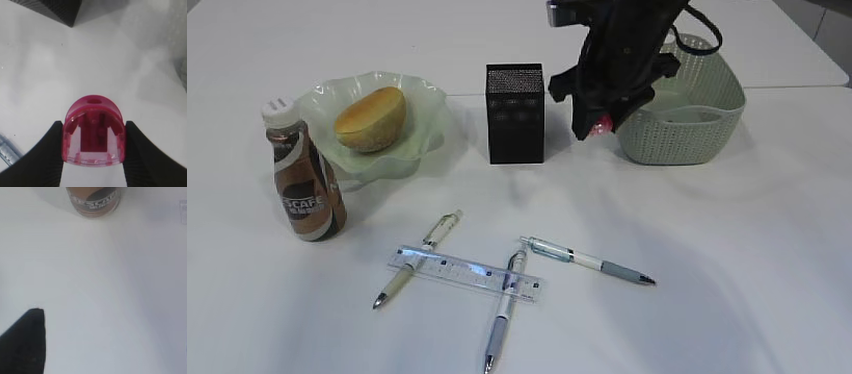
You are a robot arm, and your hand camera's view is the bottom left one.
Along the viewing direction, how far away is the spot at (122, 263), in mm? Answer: Around 376 millimeters.
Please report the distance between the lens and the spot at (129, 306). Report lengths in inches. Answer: Around 14.6 inches.
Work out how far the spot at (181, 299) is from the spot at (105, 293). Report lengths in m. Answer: Around 0.084 meters.
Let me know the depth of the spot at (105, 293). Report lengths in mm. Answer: Around 374 millimeters.
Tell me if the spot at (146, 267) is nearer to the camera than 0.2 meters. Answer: Nope.
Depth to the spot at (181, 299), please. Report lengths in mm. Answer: Around 367 millimeters.
